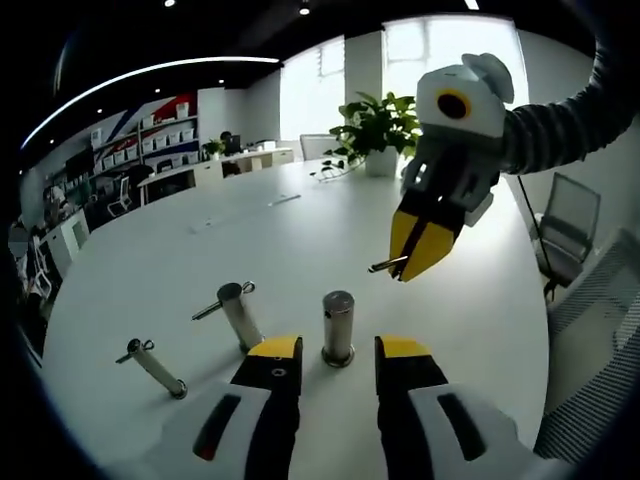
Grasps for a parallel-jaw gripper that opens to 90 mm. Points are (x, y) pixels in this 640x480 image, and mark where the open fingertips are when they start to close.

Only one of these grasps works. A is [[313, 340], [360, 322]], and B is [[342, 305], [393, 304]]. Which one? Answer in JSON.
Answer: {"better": "A", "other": "slips"}

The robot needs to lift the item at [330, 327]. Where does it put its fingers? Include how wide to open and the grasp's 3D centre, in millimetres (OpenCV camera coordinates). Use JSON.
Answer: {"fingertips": [[308, 329], [366, 330]], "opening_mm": 41, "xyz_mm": [3, 60, 139]}

